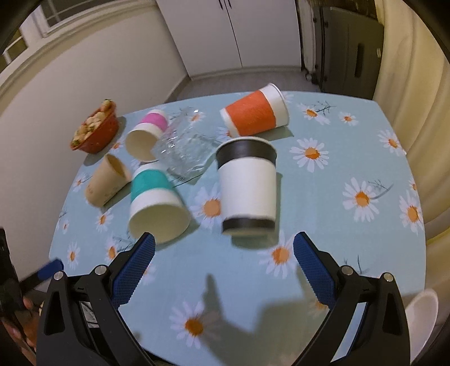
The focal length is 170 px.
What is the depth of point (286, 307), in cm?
14.2
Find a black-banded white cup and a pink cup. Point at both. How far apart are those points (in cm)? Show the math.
Black-banded white cup: pixel (246, 160), depth ≈ 16.6 cm
Pink cup: pixel (143, 137), depth ≈ 25.8 cm
Offset in the image plane ≈ 16.6 cm
Depth offset = 25.8 - 16.6 = 9.2 cm
Straight-line distance = sqrt(offset in the image plane^2 + depth offset^2) = sqrt(16.6^2 + 9.2^2) = 19.0 cm
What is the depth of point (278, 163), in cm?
23.3
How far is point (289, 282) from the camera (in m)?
0.156
